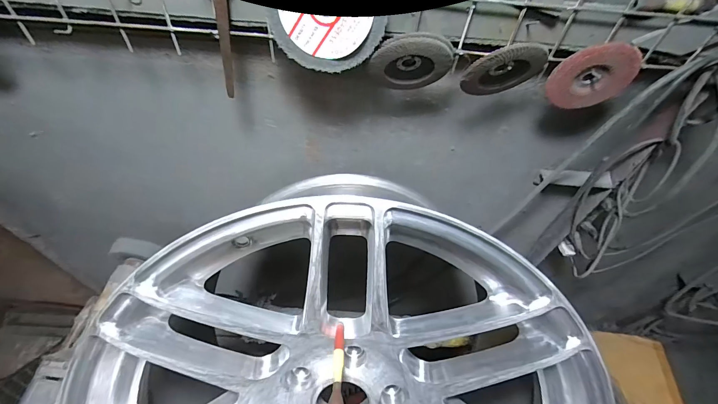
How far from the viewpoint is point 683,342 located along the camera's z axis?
45.95 inches

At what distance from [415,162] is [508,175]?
0.171 meters

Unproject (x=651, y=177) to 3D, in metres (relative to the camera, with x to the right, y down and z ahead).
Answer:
(0.470, -0.040, 0.525)

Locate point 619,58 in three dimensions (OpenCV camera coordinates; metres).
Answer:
(0.281, -0.154, 0.352)

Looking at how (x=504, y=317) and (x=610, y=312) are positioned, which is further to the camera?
(x=610, y=312)

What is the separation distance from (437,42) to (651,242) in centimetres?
76.9

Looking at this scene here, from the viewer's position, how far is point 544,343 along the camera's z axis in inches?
11.83

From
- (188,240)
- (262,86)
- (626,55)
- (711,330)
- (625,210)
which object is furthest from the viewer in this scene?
(711,330)

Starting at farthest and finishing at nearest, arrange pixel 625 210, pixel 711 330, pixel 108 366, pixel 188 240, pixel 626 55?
pixel 711 330, pixel 625 210, pixel 626 55, pixel 108 366, pixel 188 240

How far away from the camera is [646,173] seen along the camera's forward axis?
1.774ft

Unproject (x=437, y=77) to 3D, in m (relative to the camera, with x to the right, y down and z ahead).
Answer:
(0.092, -0.146, 0.383)

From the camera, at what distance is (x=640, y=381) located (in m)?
0.765

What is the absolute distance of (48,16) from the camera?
34.9cm

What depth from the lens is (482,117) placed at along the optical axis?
497 millimetres

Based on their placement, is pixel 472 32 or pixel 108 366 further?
pixel 472 32

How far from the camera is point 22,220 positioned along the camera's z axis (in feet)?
2.266

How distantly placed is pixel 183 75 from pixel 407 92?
1.014 feet

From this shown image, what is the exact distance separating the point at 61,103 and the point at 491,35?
2.032ft

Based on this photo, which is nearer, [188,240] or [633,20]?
[188,240]

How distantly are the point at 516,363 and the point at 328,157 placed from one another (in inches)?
15.20

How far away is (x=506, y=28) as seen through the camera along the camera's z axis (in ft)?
1.168

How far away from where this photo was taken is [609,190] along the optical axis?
1.820 feet

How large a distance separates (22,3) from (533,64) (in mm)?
550
